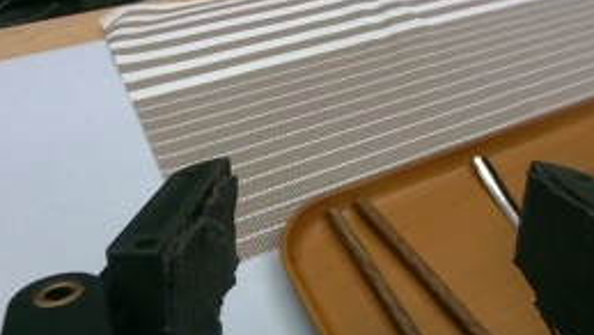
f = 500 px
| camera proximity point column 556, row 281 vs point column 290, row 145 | Point column 556, row 281 |
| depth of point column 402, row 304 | 21 cm |
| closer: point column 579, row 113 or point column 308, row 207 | Point column 308, row 207 |
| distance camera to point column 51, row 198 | 27 cm |
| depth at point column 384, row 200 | 26 cm |
